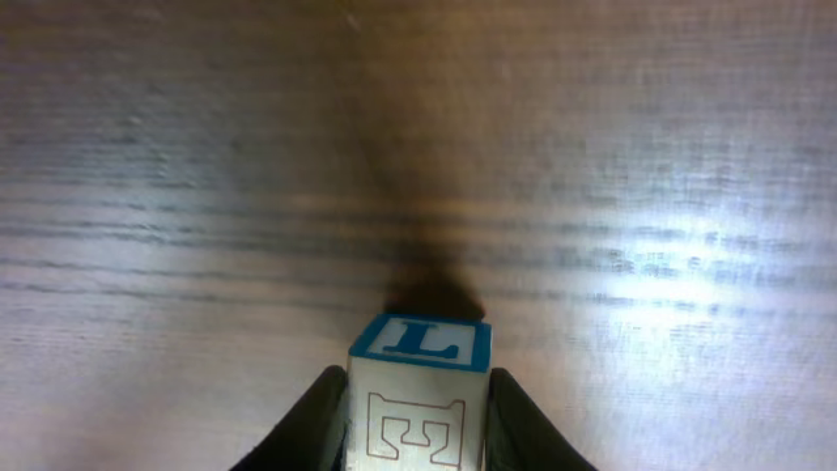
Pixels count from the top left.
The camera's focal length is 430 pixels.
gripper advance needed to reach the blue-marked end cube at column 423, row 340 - 0.6 centimeters
